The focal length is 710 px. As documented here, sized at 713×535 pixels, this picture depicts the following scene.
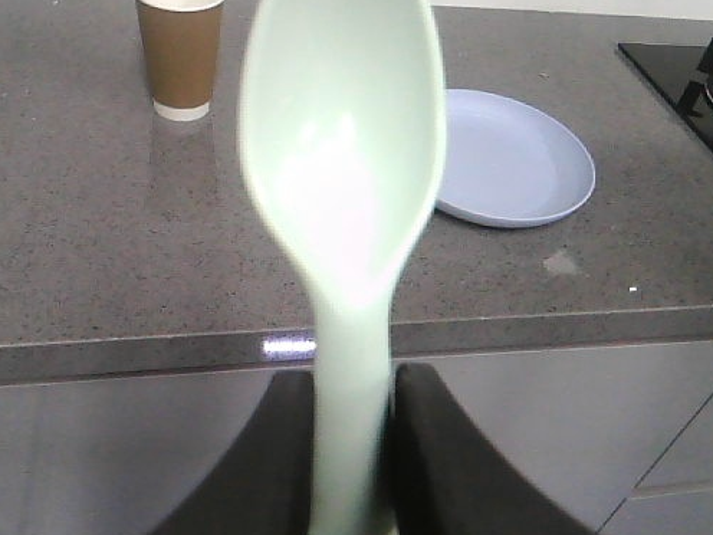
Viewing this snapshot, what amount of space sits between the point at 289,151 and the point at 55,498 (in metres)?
0.652

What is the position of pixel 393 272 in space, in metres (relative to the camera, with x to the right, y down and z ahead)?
(0.006, 0.001, 0.122)

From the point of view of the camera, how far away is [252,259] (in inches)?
24.00

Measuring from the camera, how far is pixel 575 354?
2.232 feet

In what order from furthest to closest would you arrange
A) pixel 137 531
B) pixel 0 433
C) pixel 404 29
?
pixel 137 531 → pixel 0 433 → pixel 404 29

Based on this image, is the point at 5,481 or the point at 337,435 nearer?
the point at 337,435

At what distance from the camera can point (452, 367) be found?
657 millimetres

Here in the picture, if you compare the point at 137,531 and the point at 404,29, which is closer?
the point at 404,29

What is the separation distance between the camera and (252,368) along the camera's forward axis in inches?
23.55

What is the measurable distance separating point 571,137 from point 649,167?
109mm

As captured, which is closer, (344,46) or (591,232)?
(344,46)

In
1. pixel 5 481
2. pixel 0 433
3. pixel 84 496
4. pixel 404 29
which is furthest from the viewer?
pixel 84 496

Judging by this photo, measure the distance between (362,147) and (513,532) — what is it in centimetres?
8.6

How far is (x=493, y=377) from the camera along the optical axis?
68.2 centimetres

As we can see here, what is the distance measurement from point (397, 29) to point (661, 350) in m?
0.653

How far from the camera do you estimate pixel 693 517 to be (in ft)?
3.463

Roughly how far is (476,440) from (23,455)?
62.2 centimetres

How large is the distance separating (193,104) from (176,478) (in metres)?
0.374

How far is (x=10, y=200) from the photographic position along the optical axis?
61.4 cm

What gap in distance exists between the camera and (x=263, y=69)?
0.133 metres

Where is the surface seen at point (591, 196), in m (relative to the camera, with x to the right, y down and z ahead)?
(0.249, -0.075, 0.752)

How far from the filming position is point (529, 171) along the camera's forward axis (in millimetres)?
755

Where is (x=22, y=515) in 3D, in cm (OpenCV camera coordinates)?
(-31.9, 23.7, 68.8)
